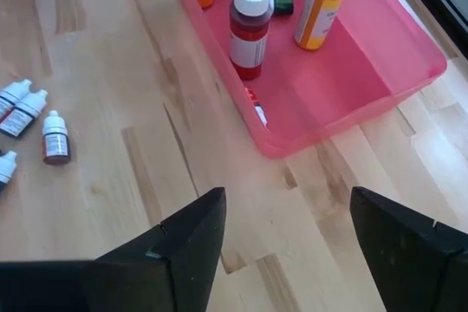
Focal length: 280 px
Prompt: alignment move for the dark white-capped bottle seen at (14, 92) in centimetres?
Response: Left 23 centimeters, then up 2 centimeters.

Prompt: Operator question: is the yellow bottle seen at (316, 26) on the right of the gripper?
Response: Yep.

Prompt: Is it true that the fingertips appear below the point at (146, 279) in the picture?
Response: Nope.

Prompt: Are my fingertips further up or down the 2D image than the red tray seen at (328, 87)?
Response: Down.

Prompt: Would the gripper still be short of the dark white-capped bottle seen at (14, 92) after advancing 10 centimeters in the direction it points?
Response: Yep.

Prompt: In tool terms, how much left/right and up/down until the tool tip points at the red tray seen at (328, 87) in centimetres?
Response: Right 5 centimeters, then up 2 centimeters.

